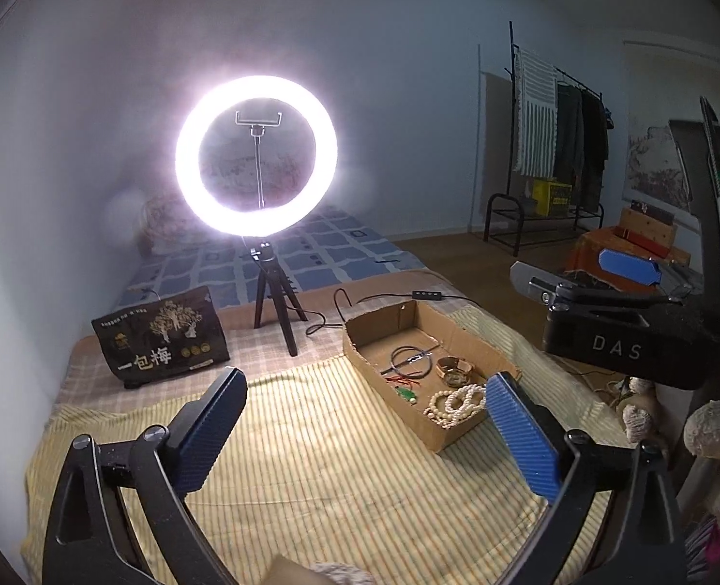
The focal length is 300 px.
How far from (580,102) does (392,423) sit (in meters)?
2.52

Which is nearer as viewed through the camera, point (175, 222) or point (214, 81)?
point (175, 222)

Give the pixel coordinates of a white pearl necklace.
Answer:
(454, 401)

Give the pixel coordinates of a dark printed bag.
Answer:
[161,340]

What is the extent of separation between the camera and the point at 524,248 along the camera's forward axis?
6.484 ft

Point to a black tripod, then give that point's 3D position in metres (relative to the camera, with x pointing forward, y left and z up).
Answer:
(282, 311), at (0.533, 0.141, -0.035)

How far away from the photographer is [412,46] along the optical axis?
1469 mm

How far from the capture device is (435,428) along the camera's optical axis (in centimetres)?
31.9

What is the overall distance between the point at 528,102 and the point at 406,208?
121.6 cm

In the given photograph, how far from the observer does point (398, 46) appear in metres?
1.45

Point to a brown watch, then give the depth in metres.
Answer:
[454,369], 0.435 metres

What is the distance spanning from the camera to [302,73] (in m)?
1.37

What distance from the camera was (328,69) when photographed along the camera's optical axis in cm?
140.9

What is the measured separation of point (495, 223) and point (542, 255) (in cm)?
59.9

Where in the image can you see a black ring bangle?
(411, 361)

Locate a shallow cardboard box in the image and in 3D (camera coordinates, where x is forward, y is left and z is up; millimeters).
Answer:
(481, 346), at (453, -198, -89)

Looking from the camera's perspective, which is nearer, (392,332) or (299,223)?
(392,332)

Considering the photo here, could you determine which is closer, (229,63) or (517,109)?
(229,63)

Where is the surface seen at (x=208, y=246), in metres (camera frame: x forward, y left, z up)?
(1.121, 0.630, 0.191)

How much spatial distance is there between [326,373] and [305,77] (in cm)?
167.5

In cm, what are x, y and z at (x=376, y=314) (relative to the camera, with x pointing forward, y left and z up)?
(53.9, -2.9, -3.9)

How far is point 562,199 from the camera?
1.92 meters

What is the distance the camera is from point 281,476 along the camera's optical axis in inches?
12.34
